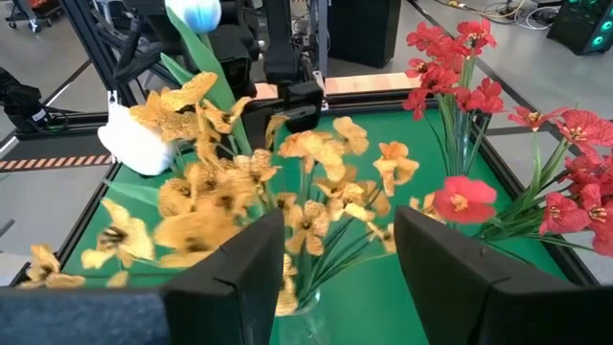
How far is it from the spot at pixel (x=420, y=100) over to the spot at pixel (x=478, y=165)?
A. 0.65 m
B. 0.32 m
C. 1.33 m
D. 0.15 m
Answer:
B.
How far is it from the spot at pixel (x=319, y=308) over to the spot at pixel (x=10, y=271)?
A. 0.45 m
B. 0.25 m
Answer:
A.
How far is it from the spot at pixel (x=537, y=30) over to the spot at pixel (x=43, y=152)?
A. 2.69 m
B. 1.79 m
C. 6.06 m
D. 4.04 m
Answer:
D.
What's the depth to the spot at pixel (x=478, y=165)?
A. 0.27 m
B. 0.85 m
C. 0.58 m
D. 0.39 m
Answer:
C.
